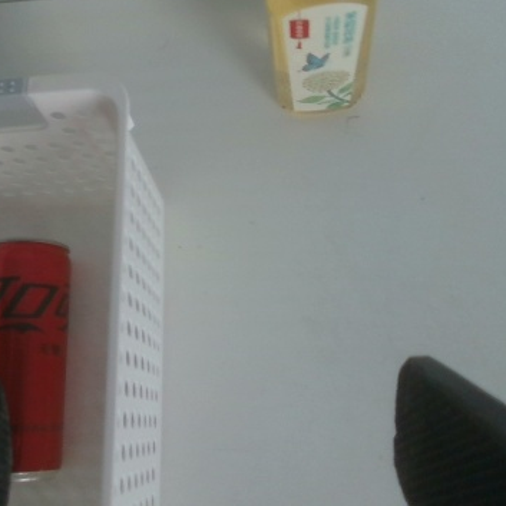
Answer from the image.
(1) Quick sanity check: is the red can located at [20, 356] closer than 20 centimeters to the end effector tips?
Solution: no
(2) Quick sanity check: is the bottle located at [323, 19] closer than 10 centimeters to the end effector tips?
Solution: no
